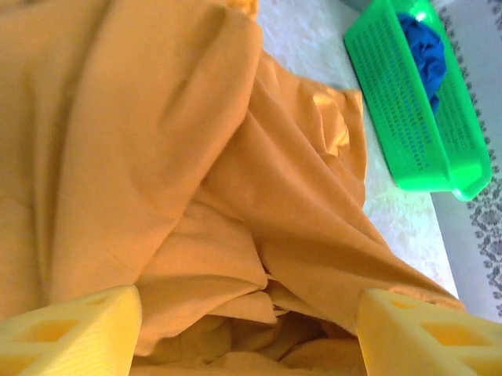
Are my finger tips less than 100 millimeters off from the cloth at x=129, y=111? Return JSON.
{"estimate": false}
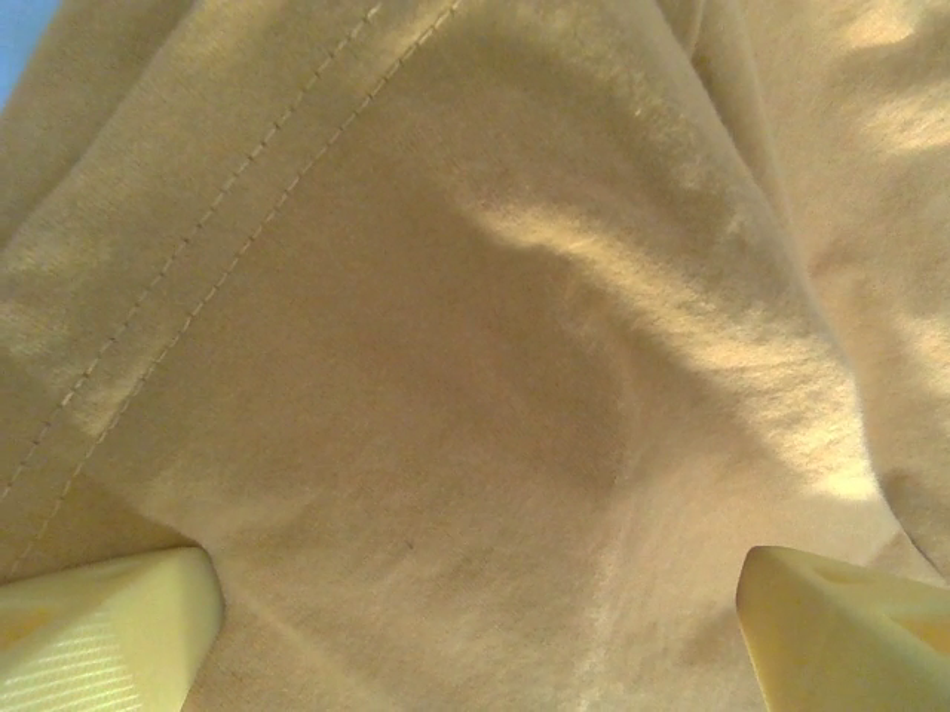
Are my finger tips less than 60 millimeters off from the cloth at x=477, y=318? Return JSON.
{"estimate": true}
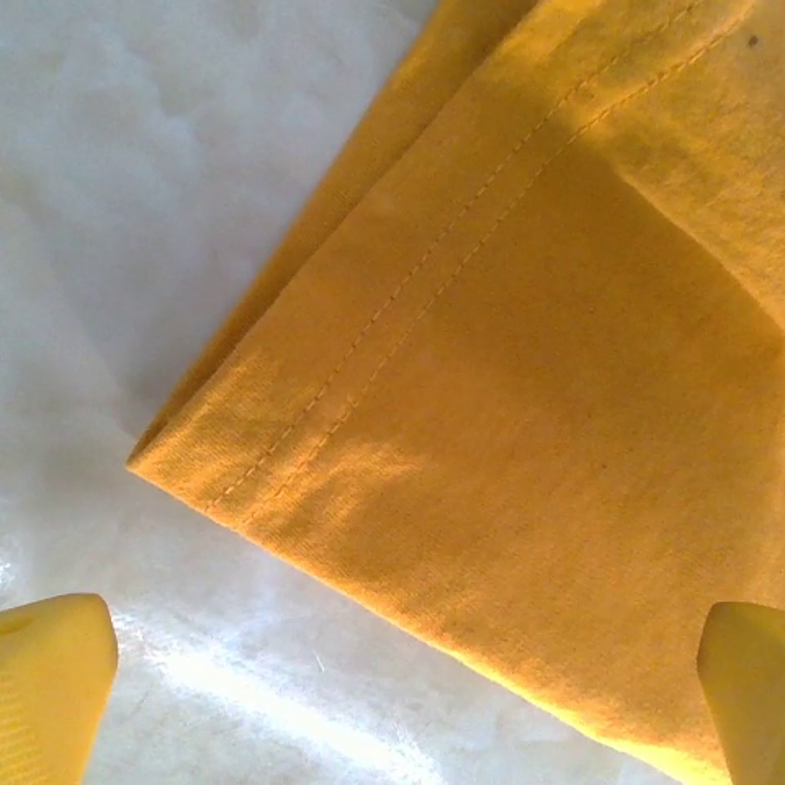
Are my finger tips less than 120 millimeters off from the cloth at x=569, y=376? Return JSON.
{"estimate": true}
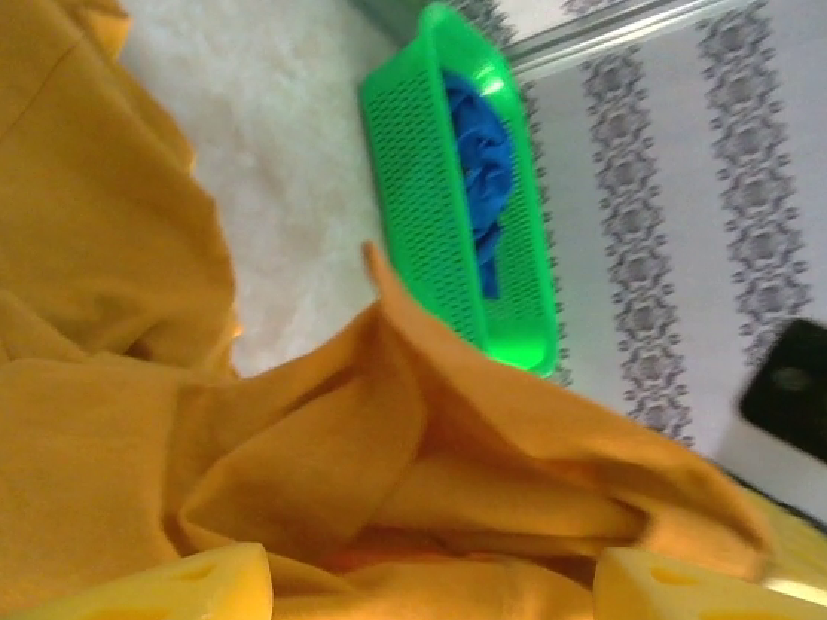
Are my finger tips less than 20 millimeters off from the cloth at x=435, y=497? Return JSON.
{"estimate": false}
